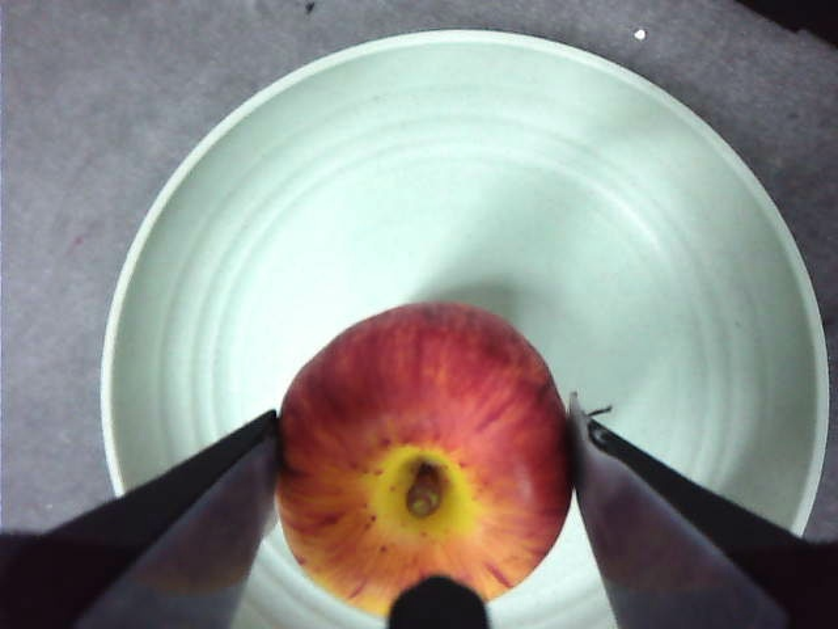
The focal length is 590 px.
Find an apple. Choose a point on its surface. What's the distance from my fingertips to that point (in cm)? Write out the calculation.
Where the fingertips would meet: pixel (428, 426), depth ~ 13.4 cm
Apple: pixel (422, 452), depth ~ 11.5 cm
Ahead = object depth - fingertip depth = 11.5 - 13.4 = -1.9 cm
Right of the fingertips ~ -0.1 cm
Down from the fingertips ~ 0.1 cm
Distance = sqrt(ahead**2 + right**2 + down**2) = sqrt((-1.9)**2 + (-0.1)**2 + 0.1**2) = 1.9 cm
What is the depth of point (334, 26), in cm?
19.7
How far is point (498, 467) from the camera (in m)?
0.113
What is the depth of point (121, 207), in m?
0.200
